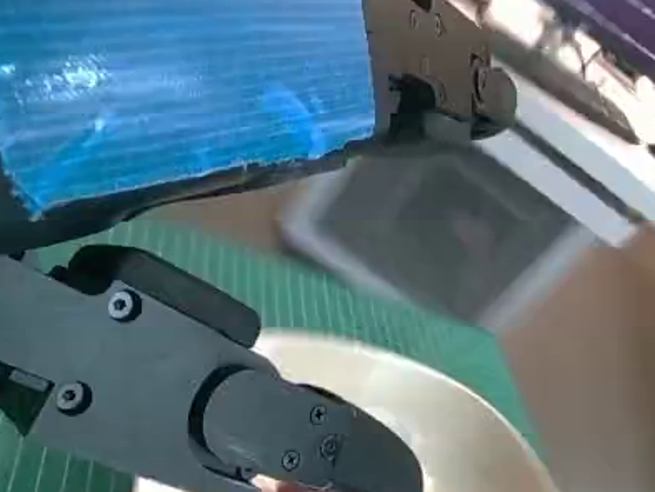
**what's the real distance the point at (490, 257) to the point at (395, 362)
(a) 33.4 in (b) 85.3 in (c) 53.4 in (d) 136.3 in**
(c) 53.4 in

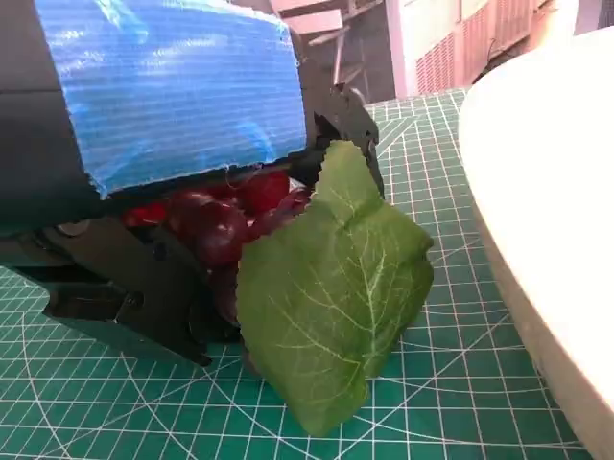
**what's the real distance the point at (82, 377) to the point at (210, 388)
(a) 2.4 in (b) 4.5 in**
(a) 2.4 in

